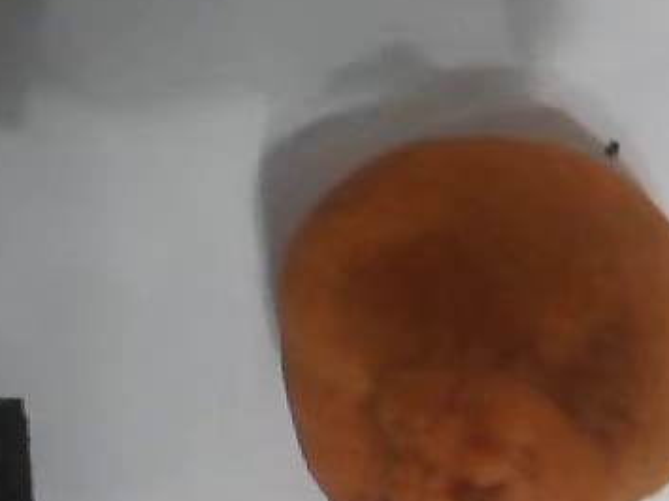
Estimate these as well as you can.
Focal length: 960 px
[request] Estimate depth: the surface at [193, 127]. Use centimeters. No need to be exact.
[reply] 20 centimeters
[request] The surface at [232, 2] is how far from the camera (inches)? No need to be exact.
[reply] 8 inches
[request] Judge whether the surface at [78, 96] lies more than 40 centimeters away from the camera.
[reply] nope
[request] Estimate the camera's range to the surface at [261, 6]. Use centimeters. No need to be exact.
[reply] 19 centimeters
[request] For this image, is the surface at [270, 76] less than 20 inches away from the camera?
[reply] yep
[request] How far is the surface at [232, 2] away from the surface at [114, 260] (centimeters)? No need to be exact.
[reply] 6 centimeters
